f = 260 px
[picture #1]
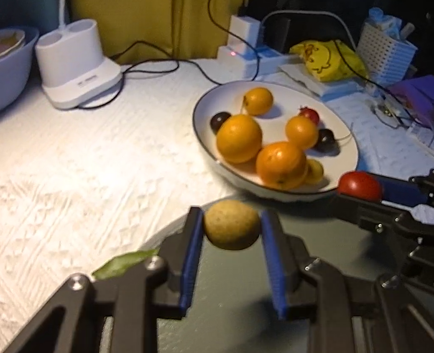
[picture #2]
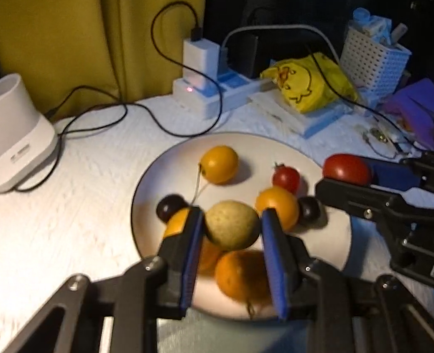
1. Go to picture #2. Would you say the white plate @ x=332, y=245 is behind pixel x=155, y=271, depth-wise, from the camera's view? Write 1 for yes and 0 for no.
1
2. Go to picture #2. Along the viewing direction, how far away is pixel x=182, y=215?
Approximately 16.3 centimeters
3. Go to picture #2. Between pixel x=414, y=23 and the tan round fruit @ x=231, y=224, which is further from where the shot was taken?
Pixel x=414, y=23
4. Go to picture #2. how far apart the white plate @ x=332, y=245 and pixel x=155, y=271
Approximately 15.8 centimeters
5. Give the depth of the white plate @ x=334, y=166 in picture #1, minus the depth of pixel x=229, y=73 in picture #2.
-9.9 centimeters
